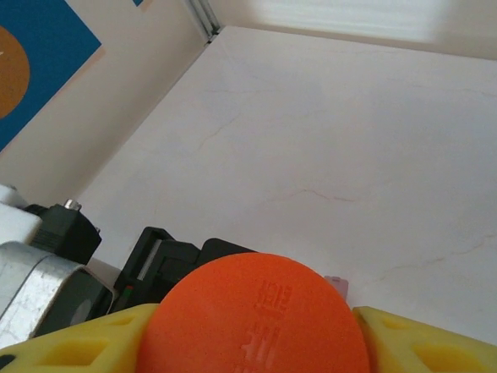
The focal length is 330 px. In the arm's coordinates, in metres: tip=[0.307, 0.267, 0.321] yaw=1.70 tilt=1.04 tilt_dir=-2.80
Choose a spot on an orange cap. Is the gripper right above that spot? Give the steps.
Orange cap: at (252, 330)
Going straight down, the gripper lands at: (258, 321)
Offset right in the image ≈ 0.005 m
Offset up in the image ≈ -0.006 m
Image right, in the arm's axes = (cos(yaw), sin(yaw)) = (cos(1.70), sin(1.70)) = (-0.129, 0.992)
Image up, in the arm's axes = (-sin(yaw), cos(yaw)) = (-0.992, -0.129)
Move = offset right * image right + offset up * image up = 0.005 * (-0.129, 0.992) + (-0.006) * (-0.992, -0.129) = (0.005, 0.006) m
Goal = tip + move = (0.307, 0.267) + (0.005, 0.006) = (0.312, 0.273) m
Distance to move = sqrt(0.005^2 + 0.006^2) = 0.008 m
Lined up (within 0.02 m)? 0.008 < 0.02, so yes
